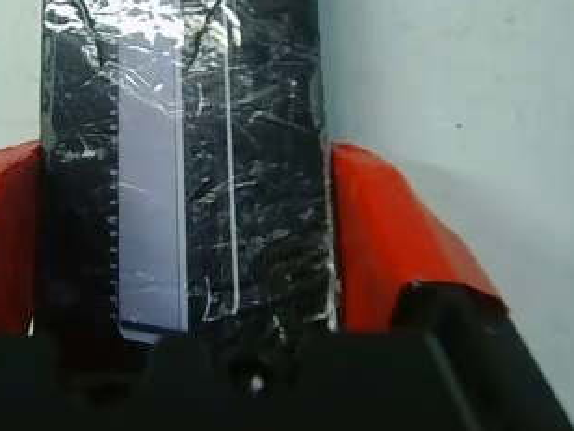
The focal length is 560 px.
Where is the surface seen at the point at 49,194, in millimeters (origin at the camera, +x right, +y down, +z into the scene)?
(-47, -4, 105)

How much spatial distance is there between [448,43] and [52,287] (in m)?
0.10

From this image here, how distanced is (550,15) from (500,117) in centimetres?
2.4

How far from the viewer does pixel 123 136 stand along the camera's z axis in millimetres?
105

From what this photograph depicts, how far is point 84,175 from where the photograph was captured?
105 millimetres

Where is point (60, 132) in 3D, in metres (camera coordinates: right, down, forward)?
(-0.045, -0.017, 0.106)

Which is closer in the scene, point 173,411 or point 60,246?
point 173,411

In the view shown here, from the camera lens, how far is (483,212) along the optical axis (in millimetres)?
120

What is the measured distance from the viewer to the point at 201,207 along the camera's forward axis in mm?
102

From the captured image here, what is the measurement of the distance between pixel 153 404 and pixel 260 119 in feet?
0.21

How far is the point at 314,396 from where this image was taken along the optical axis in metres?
0.06

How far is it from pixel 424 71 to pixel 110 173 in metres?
0.07

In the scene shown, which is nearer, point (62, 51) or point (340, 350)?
point (340, 350)

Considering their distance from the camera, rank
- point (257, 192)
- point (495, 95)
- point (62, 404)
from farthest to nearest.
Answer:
point (495, 95)
point (257, 192)
point (62, 404)

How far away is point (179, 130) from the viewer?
104mm

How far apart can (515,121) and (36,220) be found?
0.322ft

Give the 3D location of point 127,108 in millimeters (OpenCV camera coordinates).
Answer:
(-31, -21, 105)

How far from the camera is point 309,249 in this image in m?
0.10

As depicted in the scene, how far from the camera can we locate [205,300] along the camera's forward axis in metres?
0.10

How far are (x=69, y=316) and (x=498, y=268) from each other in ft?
0.27

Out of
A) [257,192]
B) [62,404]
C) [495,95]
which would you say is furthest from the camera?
[495,95]

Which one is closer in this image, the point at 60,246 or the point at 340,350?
the point at 340,350

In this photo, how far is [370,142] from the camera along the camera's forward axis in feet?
0.40
